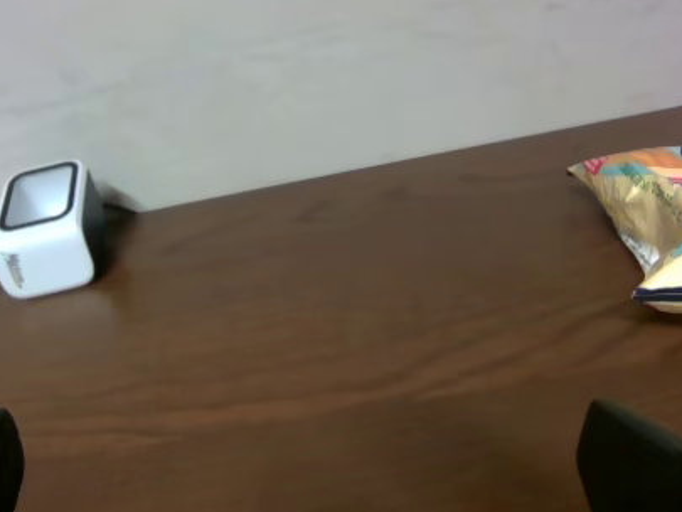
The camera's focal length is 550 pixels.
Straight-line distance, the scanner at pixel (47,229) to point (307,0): 31.6 centimeters.
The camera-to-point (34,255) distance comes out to 45.5 centimeters.
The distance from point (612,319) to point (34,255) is 45.0 centimeters.
